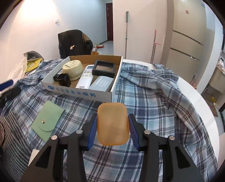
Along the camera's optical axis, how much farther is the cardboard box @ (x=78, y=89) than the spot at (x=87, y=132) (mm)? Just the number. 107
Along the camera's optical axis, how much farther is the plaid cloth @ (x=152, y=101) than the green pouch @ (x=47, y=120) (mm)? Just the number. 49
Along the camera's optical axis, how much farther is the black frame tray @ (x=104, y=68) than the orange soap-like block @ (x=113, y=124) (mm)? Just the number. 157
